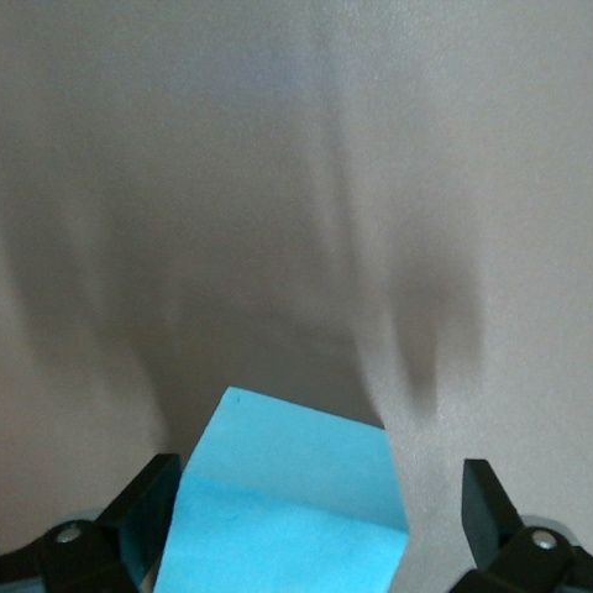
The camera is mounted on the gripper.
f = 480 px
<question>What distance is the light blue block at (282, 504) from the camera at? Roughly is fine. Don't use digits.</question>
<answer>twelve centimetres</answer>
